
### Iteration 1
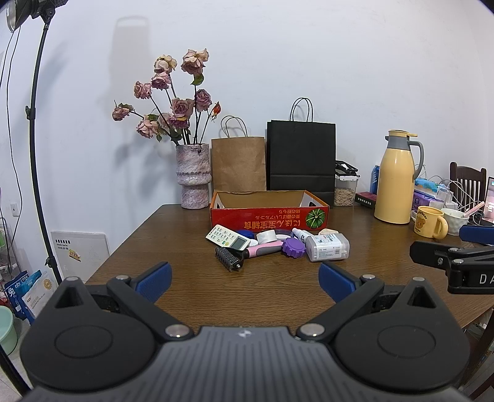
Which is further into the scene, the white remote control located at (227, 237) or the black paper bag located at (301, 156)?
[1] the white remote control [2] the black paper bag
[2]

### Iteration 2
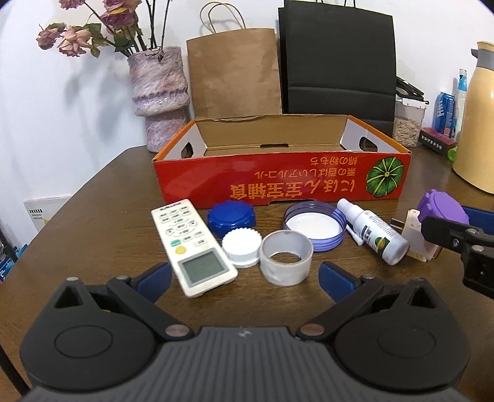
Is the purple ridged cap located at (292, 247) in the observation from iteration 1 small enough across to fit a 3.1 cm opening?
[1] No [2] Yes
[1]
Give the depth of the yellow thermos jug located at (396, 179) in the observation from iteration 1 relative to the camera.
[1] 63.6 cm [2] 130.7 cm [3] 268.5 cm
[1]
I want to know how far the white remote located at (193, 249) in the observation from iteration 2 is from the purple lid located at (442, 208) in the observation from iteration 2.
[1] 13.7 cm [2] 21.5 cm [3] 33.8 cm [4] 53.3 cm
[2]
